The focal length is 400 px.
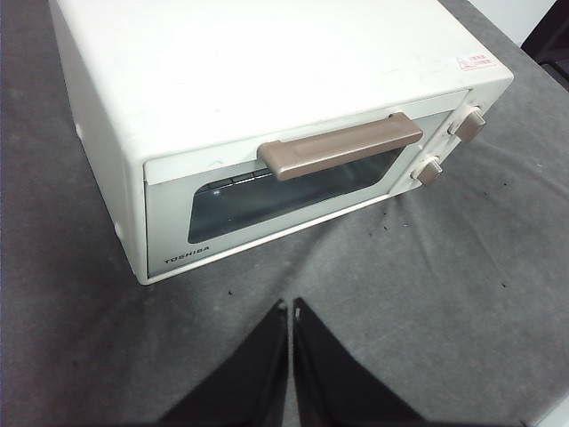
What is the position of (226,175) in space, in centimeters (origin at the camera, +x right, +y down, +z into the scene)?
(-4.5, -2.7, 28.2)

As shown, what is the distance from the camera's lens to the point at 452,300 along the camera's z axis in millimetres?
479

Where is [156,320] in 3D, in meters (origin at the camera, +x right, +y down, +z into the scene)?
(-0.125, 0.099, 0.377)

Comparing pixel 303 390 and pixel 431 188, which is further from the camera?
pixel 431 188

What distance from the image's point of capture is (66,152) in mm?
455

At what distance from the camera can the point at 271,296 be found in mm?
421

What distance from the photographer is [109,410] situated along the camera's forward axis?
12.89 inches

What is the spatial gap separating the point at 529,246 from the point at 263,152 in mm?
467

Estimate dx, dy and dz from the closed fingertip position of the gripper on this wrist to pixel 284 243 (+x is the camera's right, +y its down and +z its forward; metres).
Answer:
(-0.007, 0.007, 0.329)

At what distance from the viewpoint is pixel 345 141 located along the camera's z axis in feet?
0.955

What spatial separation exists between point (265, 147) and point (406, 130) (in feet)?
0.396

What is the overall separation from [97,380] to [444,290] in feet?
1.238

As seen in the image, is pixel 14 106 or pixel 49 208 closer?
pixel 49 208

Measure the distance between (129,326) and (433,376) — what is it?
305 mm

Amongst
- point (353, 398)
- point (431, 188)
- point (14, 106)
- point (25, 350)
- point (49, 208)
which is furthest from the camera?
point (431, 188)

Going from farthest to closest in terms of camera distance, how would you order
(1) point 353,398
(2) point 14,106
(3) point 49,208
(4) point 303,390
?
(2) point 14,106 → (3) point 49,208 → (4) point 303,390 → (1) point 353,398

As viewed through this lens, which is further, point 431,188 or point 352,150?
point 431,188

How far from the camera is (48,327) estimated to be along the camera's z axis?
35.0 cm

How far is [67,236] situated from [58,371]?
0.427ft

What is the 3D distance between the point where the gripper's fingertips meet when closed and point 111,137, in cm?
17.4

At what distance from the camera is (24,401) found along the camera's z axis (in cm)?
31.5

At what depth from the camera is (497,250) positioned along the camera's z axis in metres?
0.546

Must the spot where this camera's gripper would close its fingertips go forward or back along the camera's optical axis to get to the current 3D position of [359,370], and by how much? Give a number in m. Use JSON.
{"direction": "back", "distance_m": 0.054}

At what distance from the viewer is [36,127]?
18.23 inches

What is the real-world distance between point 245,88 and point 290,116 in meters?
0.036

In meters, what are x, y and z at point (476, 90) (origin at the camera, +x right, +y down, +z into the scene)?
(0.172, -0.115, 0.377)

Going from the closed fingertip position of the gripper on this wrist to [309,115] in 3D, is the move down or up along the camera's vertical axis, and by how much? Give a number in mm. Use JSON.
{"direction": "up", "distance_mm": 95}
